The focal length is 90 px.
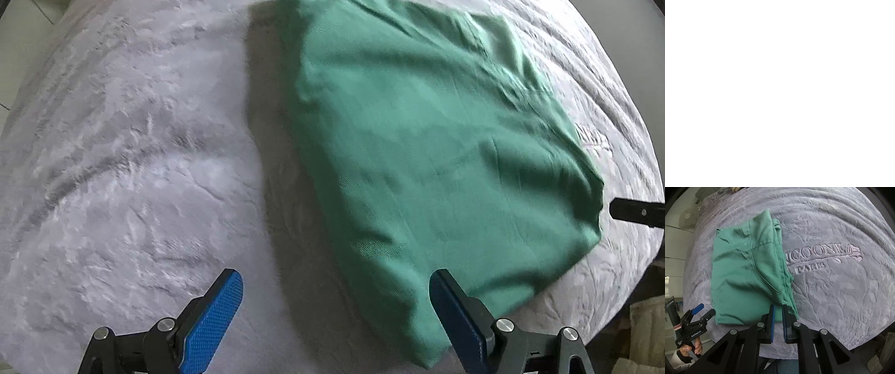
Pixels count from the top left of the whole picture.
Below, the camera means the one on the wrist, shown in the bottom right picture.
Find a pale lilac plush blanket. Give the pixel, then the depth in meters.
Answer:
(844, 295), 0.150 meters

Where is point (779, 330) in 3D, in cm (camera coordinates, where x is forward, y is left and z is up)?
(18.2, -0.2, -10.4)

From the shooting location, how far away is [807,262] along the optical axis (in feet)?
0.616

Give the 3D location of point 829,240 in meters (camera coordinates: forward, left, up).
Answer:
(0.174, -0.127, 0.111)

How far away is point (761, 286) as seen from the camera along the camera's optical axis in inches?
6.51

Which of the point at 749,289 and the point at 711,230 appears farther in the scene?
the point at 711,230

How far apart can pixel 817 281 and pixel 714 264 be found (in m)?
0.281

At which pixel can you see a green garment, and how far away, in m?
(745, 276), 0.181 m

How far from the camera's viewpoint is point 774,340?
0.183 m

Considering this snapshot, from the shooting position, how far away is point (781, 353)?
0.604 ft

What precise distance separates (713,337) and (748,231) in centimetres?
45.1

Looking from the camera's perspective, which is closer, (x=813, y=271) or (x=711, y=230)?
(x=813, y=271)

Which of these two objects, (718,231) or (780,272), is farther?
(718,231)

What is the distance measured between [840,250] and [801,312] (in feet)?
0.567

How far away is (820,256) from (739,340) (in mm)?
208

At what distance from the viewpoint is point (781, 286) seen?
153 mm

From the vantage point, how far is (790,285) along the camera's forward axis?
177 millimetres

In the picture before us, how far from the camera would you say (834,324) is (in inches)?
5.85

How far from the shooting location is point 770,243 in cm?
17.0
